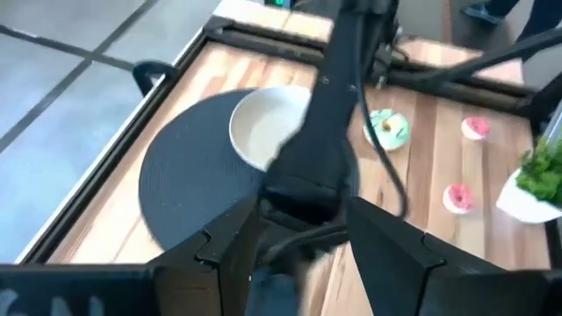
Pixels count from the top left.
How far from the camera would you say the spot at pixel (42,79) is?
Answer:
1756 mm
Work out how far the spot at pixel (126,14) is from the camera's viewpoint.
Answer:
2153 mm
The spot at pixel (278,225) further away than the spot at pixel (513,73)?
Answer:
no
How far does the spot at pixel (411,98) lie from the point of view of this shot?
Answer:
618 mm
Is the spot at pixel (54,108) or the spot at pixel (335,214) the nearer one?
Answer:
the spot at pixel (335,214)
